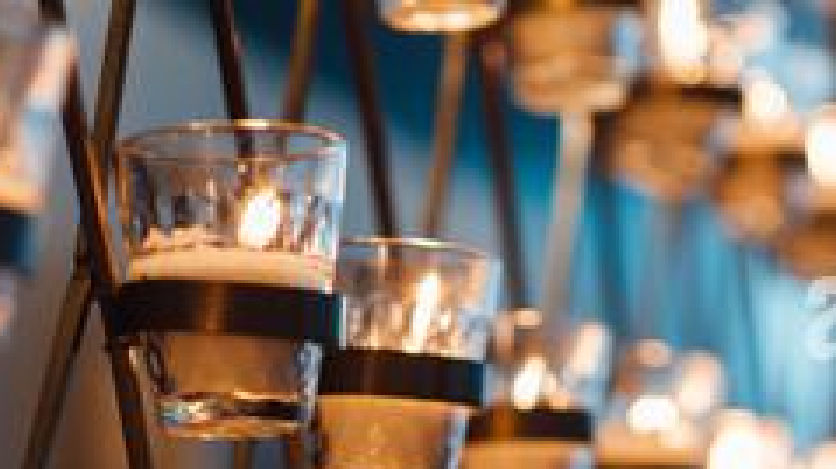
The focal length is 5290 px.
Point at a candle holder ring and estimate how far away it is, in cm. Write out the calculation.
Location: (225, 313)
Opposite edges: (106, 309), (341, 316)
Size in pixels = sqrt((341 - 106)^2 + (316 - 309)^2) = 235 px
Actual size: about 5.2 cm
Depth = focal length * actual size / size in pixels = 5290 * 5.2 / 235 = 117.1 cm
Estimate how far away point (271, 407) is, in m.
1.189
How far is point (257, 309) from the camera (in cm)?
117.2
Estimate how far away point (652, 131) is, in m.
1.559
